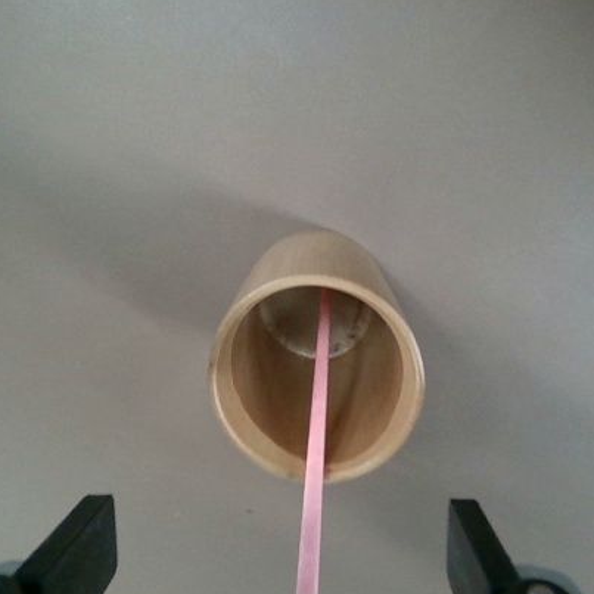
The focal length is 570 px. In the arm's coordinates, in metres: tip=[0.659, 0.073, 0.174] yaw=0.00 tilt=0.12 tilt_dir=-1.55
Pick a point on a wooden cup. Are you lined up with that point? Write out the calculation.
Wooden cup: pixel (264, 347)
Where the gripper would land: (302, 343)
Offset right in the image ≈ -0.019 m
Offset up in the image ≈ 0.006 m
Image right, in the arm's axes = (cos(yaw), sin(yaw)) = (cos(0.00), sin(0.00)) = (1.000, 0.000)
Image up, in the arm's axes = (-sin(yaw), cos(yaw)) = (0.000, 1.000)
Move = offset right × image right + offset up × image up = -0.019 × (1.000, 0.000) + 0.006 × (0.000, 1.000) = (-0.019, 0.006) m
New position = tip + move = (0.659, 0.073) + (-0.019, 0.006) = (0.640, 0.079) m
Distance to move = √((-0.019)² + 0.006²) = 0.01992 m
Lined up (within 0.02 m)? 0.01992 < 0.02, so yes
